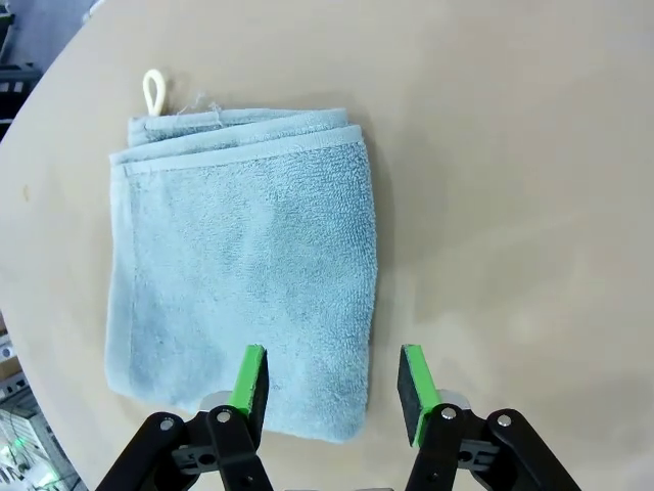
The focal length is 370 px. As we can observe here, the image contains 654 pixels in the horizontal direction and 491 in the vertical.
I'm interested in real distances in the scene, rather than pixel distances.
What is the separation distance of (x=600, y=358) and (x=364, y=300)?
0.129 m

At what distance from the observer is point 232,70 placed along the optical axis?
0.611 feet

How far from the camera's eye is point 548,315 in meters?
0.154

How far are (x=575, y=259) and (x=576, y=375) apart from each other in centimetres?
6.3

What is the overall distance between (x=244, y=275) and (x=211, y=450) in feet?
0.391

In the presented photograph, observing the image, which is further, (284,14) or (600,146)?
(284,14)

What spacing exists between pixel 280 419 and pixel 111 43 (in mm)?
293

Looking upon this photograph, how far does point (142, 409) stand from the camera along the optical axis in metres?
0.301

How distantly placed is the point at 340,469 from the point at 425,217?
0.178 meters

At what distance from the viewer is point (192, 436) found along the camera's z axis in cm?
8.9

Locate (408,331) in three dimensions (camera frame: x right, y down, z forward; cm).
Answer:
(4.1, 4.1, 18.3)

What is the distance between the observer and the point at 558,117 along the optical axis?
13.3cm

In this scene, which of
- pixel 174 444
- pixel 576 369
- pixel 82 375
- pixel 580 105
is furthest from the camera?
pixel 82 375

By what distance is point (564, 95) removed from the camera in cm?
12.9

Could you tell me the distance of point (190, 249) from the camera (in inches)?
8.19

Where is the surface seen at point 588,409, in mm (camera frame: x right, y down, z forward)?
(142, 86, 153)

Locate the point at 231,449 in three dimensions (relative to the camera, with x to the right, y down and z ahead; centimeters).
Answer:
(-2.4, 5.0, 8.2)

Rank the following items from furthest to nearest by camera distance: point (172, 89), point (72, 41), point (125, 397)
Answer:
1. point (125, 397)
2. point (72, 41)
3. point (172, 89)

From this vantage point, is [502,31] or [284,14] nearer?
[502,31]

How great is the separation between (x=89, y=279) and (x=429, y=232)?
29.0cm

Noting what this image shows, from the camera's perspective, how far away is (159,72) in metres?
0.206

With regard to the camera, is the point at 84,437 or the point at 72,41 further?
the point at 84,437

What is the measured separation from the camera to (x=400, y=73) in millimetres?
155
